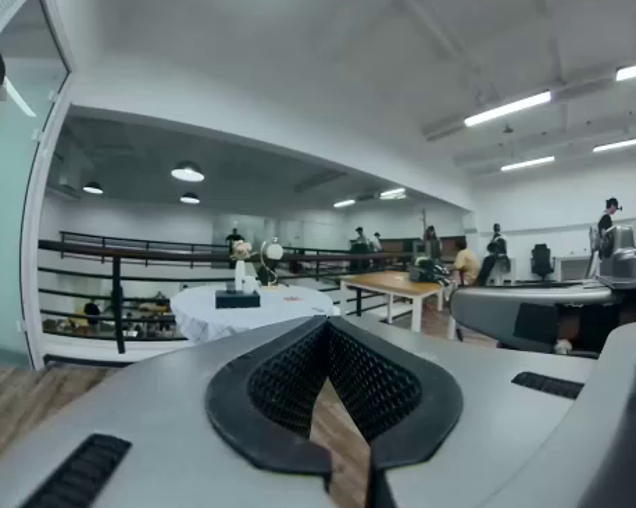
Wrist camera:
depth order the point at (260, 311) vs the point at (403, 215) - farther:
The point at (403, 215).
true distance the point at (385, 111) to the point at (517, 222):
445 cm.
farther object (the point at (343, 189) | the point at (390, 142)):
The point at (343, 189).
distance camera to the point at (297, 57):
202 cm.
the point at (403, 215) ↔ the point at (297, 57) distance:
536 cm.
the point at (260, 311)–the point at (343, 189) distance:
612 cm.
